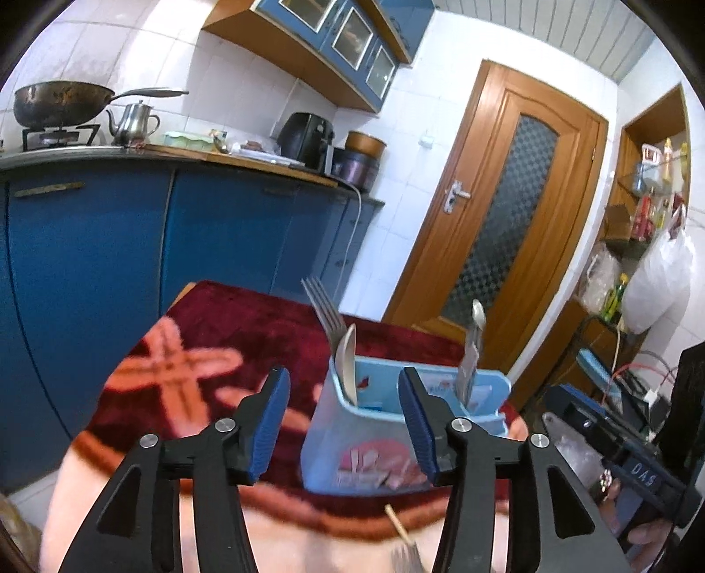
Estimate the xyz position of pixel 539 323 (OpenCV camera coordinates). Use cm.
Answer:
(108.3, 12.1, 124.9)

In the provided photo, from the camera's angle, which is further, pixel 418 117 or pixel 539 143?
pixel 418 117

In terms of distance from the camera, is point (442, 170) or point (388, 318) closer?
point (442, 170)

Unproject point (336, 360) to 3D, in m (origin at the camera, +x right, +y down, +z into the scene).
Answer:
(-0.006, 0.039, 0.177)

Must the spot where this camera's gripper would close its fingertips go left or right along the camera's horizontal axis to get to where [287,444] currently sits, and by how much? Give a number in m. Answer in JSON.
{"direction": "left", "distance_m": 0.054}

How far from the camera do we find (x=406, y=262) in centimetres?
150.0

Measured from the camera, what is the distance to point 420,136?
1302 mm

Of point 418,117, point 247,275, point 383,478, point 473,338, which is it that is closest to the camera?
point 383,478

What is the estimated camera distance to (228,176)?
568 millimetres

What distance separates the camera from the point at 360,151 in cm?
126.6

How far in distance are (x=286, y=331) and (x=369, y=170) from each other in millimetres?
1198

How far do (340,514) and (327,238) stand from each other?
3.658 ft

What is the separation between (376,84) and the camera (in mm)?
1139

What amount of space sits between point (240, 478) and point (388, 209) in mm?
1576

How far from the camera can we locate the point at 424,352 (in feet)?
1.535

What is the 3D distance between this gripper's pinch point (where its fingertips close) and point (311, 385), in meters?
0.187

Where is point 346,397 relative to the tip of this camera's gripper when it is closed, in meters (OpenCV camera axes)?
(0.000, 0.031, 0.049)

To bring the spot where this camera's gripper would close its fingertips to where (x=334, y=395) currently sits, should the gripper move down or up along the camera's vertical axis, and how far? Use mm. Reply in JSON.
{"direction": "down", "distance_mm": 24}

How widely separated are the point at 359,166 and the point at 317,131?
332 millimetres

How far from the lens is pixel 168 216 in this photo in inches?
18.91

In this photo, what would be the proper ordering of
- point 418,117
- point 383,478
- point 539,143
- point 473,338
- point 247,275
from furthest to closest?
point 418,117 → point 539,143 → point 247,275 → point 473,338 → point 383,478

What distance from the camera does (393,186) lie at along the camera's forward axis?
4.757 feet

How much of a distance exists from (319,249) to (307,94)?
0.908 m

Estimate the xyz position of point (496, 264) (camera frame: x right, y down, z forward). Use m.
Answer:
(0.793, -0.198, 1.279)

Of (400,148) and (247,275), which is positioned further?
(400,148)

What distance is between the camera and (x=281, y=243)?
911mm

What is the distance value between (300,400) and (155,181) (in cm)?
49.6
